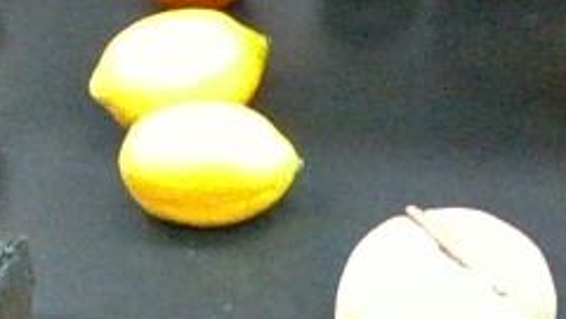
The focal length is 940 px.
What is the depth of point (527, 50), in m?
0.600
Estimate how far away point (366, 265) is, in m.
0.380
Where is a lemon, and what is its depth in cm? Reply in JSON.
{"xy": [201, 161], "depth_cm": 42.6}
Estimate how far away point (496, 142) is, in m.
0.510
